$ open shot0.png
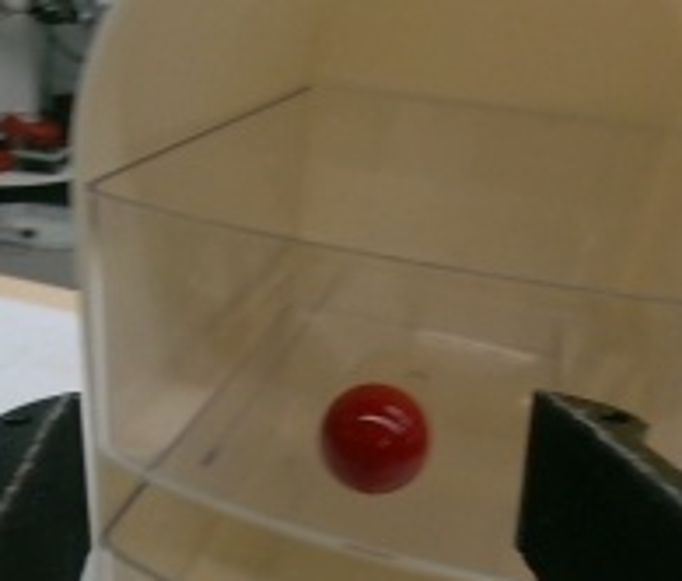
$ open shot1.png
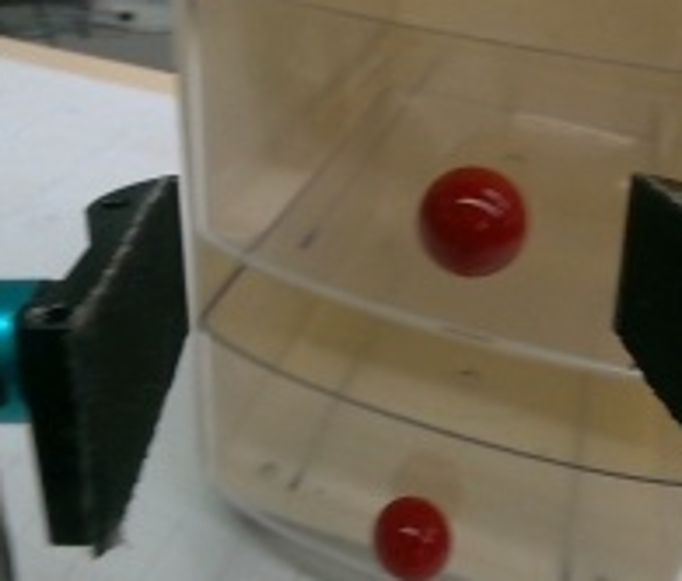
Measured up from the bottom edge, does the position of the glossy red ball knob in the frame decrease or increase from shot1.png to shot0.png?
decrease
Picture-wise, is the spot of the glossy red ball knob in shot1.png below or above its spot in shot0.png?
above
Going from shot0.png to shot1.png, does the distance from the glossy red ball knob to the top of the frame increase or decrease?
decrease
